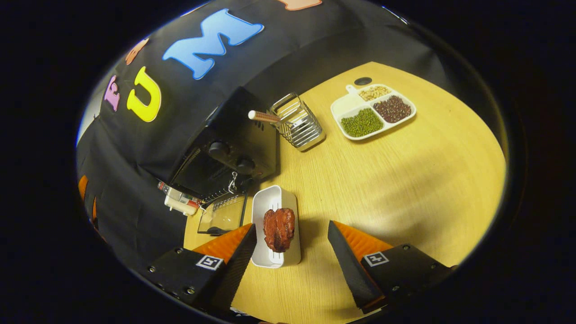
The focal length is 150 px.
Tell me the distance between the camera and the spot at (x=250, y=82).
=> approximately 41.9 centimetres
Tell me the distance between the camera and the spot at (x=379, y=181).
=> approximately 16.7 centimetres
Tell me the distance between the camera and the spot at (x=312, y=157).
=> approximately 27.4 centimetres
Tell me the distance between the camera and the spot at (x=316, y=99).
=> approximately 38.4 centimetres
